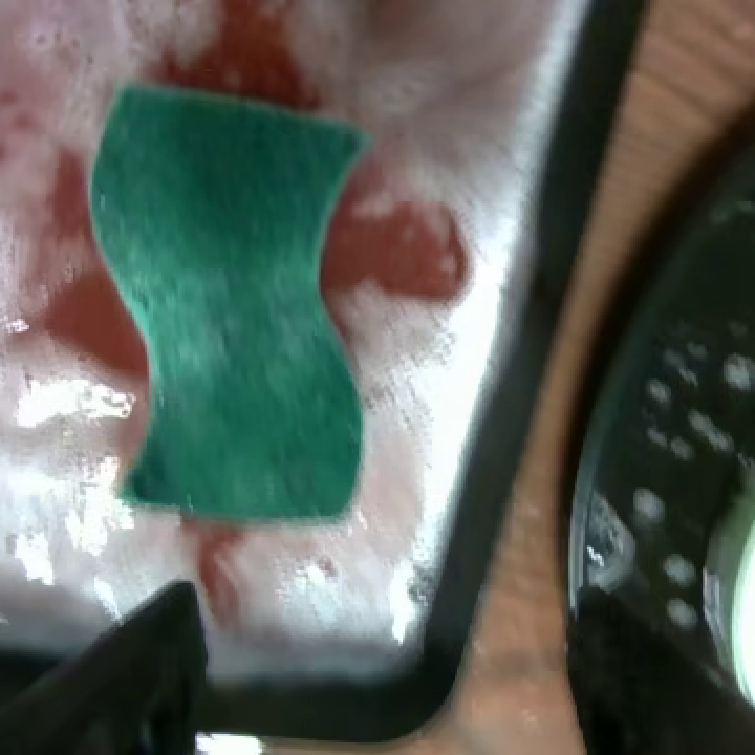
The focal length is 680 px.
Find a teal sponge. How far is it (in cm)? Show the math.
Pixel: (231, 334)
Edge pixels: (223, 521), (229, 97)
Apparent size = sqrt((229 - 223)^2 + (521 - 97)^2) = 424 px
True size: about 11.5 cm
Distance from the camera = focal length * true size / apparent size = 680 * 11.5 / 424 = 18.4 cm
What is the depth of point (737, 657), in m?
0.268
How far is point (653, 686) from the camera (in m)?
0.066
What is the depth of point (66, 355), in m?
0.193
